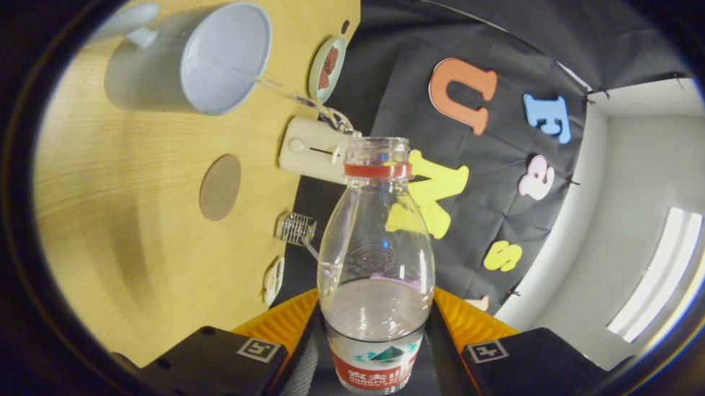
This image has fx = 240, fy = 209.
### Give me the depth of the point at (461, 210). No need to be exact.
about 37 inches

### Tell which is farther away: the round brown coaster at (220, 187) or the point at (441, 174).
the point at (441, 174)

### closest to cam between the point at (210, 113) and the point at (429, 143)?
the point at (210, 113)

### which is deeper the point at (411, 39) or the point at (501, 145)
the point at (501, 145)

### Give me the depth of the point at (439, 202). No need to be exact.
about 36 inches

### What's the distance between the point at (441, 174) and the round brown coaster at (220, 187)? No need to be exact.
about 31 inches

